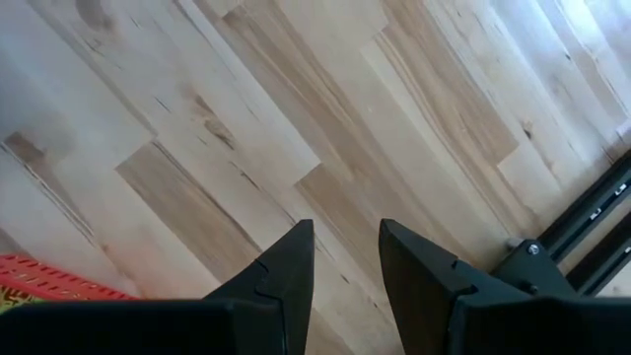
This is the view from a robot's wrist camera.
A string stretched from pixel (69, 191) to pixel (460, 76) would measure 34.8 cm.
Measured from the camera, pixel (460, 76) is 30.1 cm away.
The camera's distance to pixel (561, 132) comes out to 32.4 cm.
